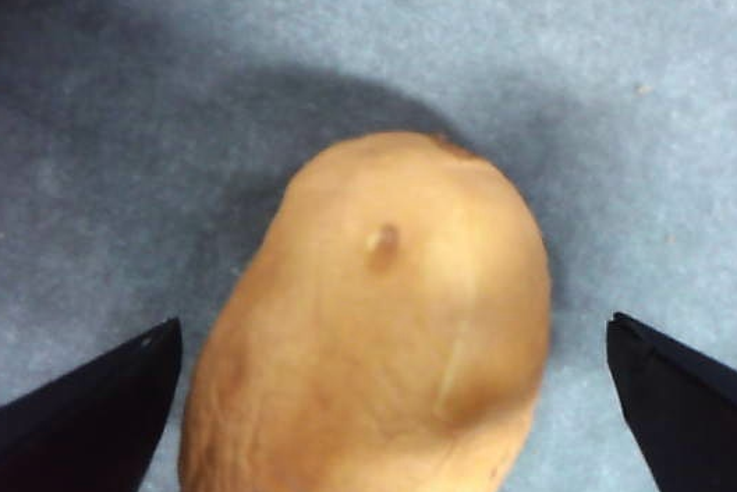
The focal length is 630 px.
- gripper-frame up/down to the potato seen at <378, 336>: 20 mm up
- end effector lateral offset to the potato seen at <378, 336>: 3 mm to the left
